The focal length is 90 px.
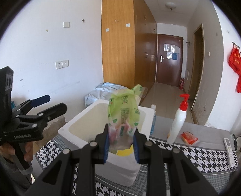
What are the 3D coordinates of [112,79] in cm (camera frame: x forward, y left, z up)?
(153.5, 14.4, 39.3)

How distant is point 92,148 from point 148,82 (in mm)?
2433

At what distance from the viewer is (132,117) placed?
100 millimetres

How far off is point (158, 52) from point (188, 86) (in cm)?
174.1

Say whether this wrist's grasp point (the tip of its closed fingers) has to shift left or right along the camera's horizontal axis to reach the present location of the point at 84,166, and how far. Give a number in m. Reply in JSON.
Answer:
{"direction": "left", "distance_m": 0.027}

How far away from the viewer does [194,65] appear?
1.72m

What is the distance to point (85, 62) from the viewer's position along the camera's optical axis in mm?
1157

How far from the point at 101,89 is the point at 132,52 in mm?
741

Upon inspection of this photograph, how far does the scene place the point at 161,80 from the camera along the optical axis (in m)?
3.40

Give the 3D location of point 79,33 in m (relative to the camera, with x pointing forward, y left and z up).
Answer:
(0.881, 0.550, 0.926)

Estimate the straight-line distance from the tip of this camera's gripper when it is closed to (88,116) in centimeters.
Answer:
13.8

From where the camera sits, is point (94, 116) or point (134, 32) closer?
point (94, 116)

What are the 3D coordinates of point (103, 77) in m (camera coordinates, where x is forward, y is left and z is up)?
(1.600, 0.306, 0.456)

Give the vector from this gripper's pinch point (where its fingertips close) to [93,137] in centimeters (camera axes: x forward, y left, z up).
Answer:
(13.7, 8.8, -7.4)

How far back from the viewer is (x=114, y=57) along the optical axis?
4.347 ft

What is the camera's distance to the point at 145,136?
9.2 cm

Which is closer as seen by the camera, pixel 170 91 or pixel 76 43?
pixel 76 43

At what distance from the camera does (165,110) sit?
5.970 ft

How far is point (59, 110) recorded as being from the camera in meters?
0.12

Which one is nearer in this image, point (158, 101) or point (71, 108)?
point (71, 108)

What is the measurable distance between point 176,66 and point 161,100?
6.113 feet

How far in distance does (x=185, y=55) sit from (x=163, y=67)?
1.04 metres

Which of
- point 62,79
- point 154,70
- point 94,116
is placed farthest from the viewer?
point 154,70

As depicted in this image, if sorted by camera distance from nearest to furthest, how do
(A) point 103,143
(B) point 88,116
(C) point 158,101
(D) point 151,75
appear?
(A) point 103,143, (B) point 88,116, (C) point 158,101, (D) point 151,75

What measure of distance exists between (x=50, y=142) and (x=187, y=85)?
3251mm

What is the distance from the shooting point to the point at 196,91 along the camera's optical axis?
1.67m

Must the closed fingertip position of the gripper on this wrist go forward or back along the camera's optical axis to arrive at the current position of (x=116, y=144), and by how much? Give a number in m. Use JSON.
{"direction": "back", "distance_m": 0.025}
